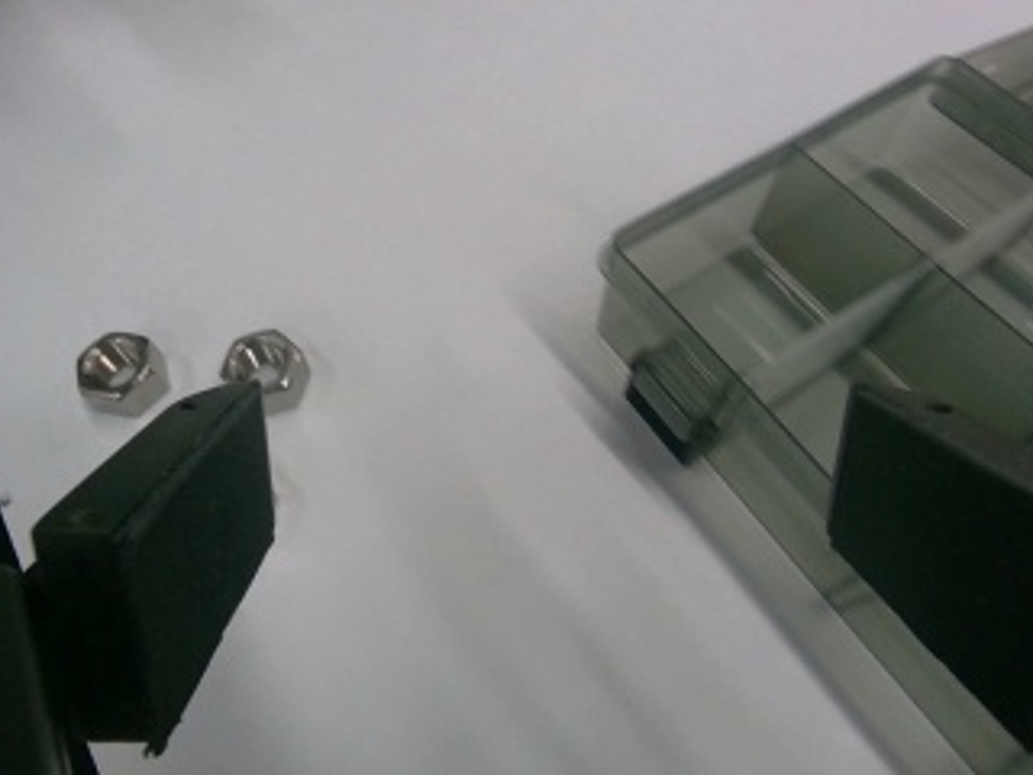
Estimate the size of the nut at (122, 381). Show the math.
True size ≈ 2.3 cm
Edge pixels: (122, 334), (122, 414)
Size in pixels = 414 - 334 = 80 px
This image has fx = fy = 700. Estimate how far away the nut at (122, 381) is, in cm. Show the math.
Distance = focal length × true size / size in pixels = 700 × 2.3 / 80 = 20.1 cm
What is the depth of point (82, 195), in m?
0.239
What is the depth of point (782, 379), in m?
0.179
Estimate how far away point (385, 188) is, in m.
0.239
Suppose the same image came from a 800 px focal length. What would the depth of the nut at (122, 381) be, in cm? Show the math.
Distance = focal length × true size / size in pixels = 800 × 2.3 / 80 = 23.0 cm
